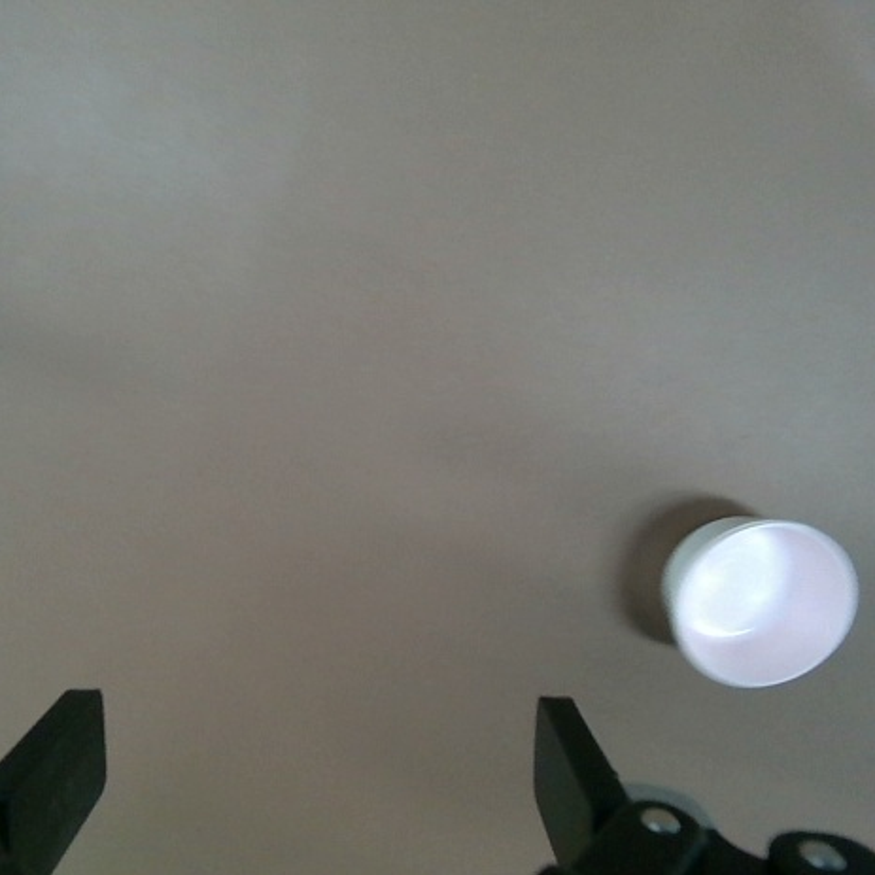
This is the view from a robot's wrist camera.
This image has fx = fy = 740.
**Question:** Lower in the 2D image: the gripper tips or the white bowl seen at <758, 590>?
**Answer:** The gripper tips

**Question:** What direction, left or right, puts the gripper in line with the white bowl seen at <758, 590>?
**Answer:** Right

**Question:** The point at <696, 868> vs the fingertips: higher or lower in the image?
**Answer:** Lower

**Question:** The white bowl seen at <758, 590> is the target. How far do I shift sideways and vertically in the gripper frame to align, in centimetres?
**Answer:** Right: 28.4 cm, then down: 5.8 cm

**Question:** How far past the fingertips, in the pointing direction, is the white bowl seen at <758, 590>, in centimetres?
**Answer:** 34.2 cm

